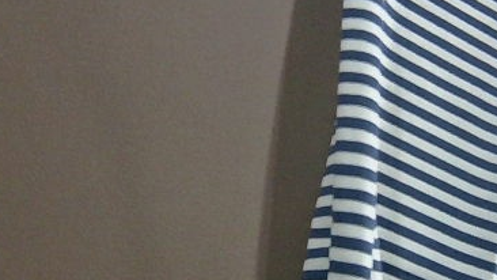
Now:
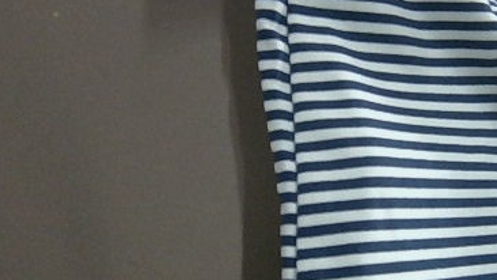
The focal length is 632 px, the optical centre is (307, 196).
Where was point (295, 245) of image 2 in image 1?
moved
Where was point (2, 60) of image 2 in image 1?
out of view
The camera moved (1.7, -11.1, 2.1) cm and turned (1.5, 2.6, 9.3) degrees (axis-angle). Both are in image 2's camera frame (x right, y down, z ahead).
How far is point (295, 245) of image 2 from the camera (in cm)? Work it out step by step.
Same point in image 1: it moved, so can't triangulate
Depth by eye ≈ 19.1 cm
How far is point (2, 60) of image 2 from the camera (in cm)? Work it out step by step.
Same point in image 1: out of view, so can't triangulate
Depth by eye ≈ 17.6 cm
